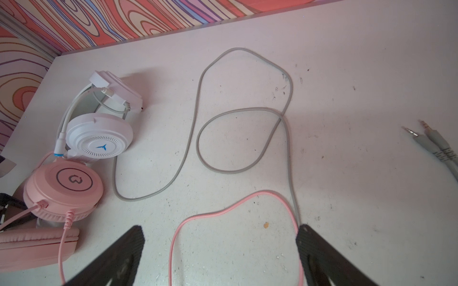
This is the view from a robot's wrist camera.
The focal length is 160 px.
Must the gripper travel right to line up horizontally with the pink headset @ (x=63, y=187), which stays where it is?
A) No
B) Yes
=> A
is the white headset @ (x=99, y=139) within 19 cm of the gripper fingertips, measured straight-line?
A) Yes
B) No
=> B
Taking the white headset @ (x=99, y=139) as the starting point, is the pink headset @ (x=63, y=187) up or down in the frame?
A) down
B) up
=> A
